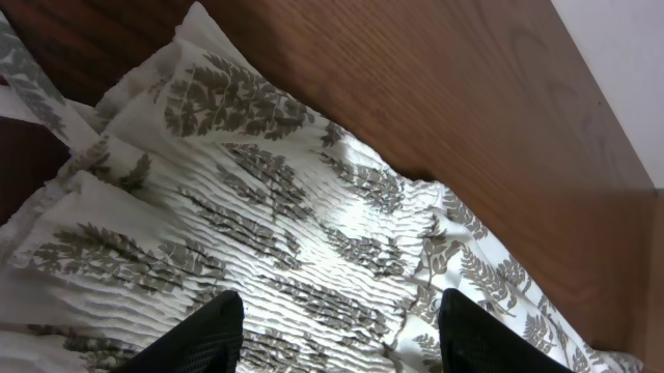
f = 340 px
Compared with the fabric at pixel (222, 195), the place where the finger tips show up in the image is lower.
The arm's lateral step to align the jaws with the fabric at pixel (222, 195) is 1.9 in left.
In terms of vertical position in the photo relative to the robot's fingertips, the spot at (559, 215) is further up.
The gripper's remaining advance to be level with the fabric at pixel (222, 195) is 2.4 in.
